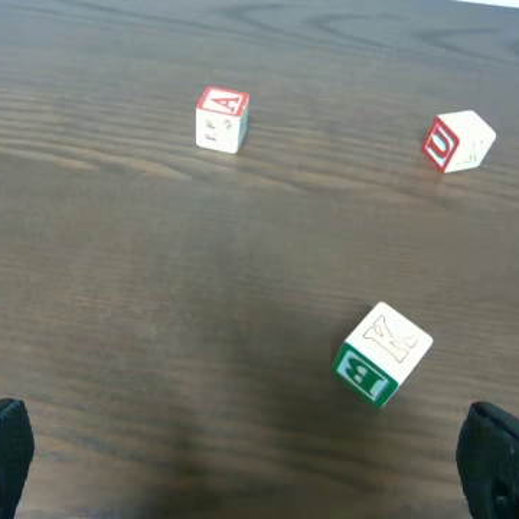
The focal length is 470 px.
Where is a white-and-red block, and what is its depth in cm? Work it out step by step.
Pixel: (460, 137)
Endpoints: (439, 170), (475, 112)
Size in the image = √((475 - 439)² + (170 - 112)²) = 68 px
Real size ≈ 4.6 cm
Distance from the camera = focal length × real size / size in the image = 470 × 4.6 / 68 = 31.8 cm
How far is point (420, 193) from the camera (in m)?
0.317
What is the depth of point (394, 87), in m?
0.399
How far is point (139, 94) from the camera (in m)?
0.363
